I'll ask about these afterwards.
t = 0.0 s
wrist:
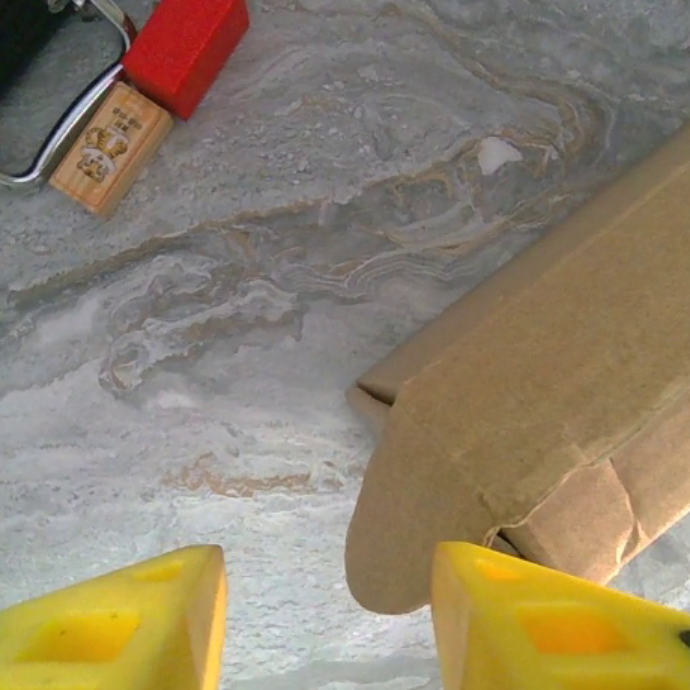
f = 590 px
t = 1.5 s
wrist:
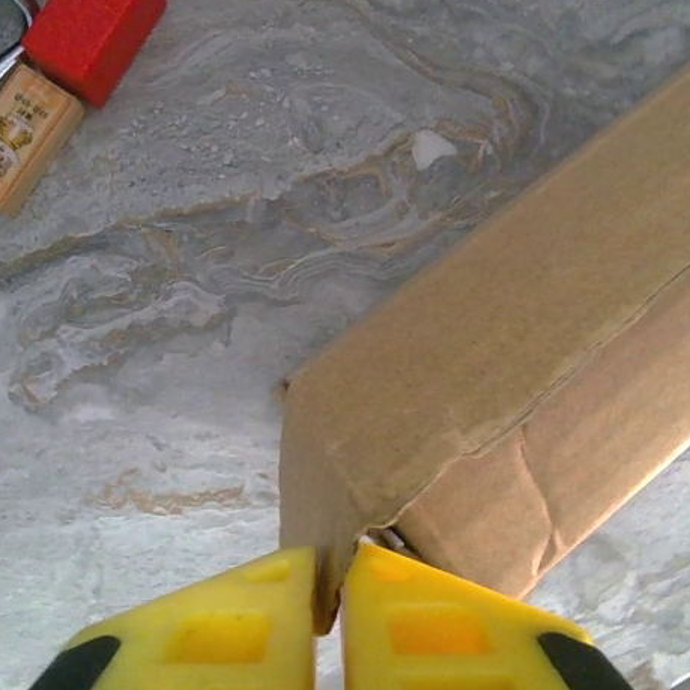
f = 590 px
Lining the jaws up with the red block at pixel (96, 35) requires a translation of 94 millimeters left and 86 millimeters up.
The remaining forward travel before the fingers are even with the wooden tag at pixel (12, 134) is 197 millimeters.
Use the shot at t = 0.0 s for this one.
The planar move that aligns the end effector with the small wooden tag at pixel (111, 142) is 101 millimeters left and 42 millimeters up.
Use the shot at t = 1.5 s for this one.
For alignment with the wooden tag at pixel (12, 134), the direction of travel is left.
